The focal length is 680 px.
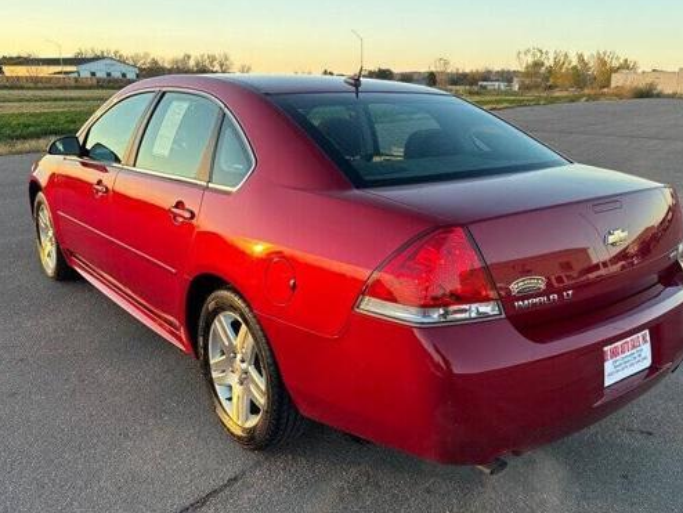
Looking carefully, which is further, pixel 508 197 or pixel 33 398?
pixel 33 398

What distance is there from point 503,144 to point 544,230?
1172mm

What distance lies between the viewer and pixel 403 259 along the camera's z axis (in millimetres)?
2150

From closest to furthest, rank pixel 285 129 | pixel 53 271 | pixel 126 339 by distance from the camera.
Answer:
pixel 285 129 < pixel 126 339 < pixel 53 271

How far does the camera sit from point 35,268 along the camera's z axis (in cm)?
571

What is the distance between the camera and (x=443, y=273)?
2098 mm

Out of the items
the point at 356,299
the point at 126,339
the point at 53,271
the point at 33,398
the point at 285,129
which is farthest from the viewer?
the point at 53,271

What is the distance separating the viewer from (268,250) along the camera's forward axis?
2.60 metres

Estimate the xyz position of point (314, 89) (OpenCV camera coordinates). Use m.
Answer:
(-0.13, -0.81, 3.32)

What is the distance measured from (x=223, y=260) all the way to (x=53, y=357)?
1.71 metres

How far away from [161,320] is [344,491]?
1455 mm

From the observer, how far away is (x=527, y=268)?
218 centimetres

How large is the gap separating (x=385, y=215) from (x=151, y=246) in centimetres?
162

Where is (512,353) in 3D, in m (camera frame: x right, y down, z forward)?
(0.54, 0.31, 2.12)

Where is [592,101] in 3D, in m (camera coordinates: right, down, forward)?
(18.93, -11.68, 50.68)

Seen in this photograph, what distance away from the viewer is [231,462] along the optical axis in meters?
2.90

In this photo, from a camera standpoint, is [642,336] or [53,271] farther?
[53,271]

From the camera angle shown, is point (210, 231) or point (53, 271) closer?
point (210, 231)

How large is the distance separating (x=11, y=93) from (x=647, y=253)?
184 feet

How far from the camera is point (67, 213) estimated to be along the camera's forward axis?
4689 mm

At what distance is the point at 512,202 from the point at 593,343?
0.56 metres

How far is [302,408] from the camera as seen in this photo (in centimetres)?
261

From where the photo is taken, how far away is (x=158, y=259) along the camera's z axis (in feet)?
11.2
